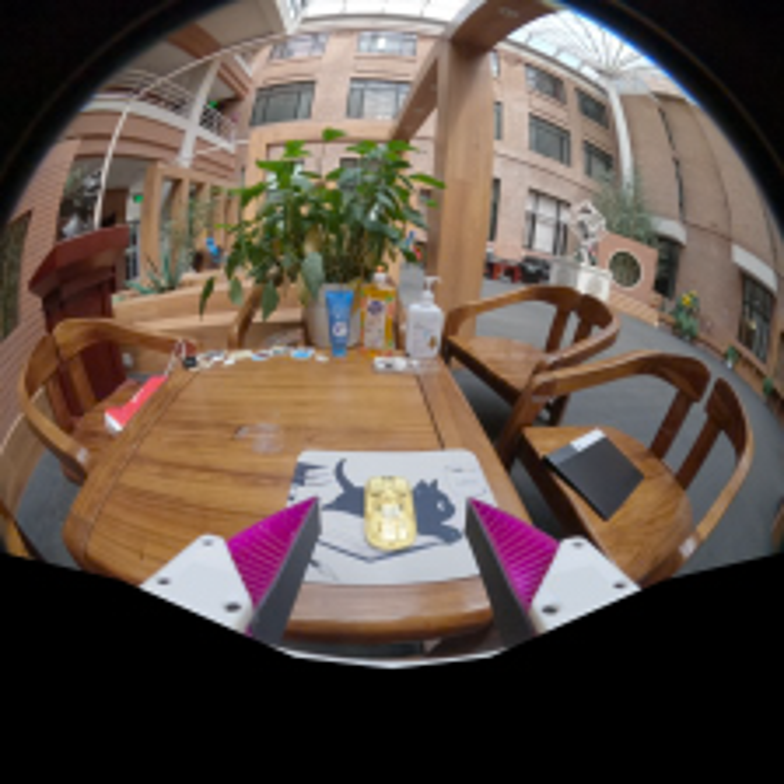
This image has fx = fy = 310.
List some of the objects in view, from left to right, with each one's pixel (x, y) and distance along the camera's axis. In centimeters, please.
green potted plant: [180, 236]; 428.6 cm
wooden chair: [288, 313]; 175.1 cm
blue tube: [337, 302]; 69.1 cm
yellow bottle: [379, 299]; 68.0 cm
white pump bottle: [425, 323]; 72.2 cm
gray cat mouse pad: [442, 481]; 39.7 cm
wooden chair: [505, 369]; 114.3 cm
white sculpture: [586, 222]; 443.5 cm
black folder: [593, 463]; 65.0 cm

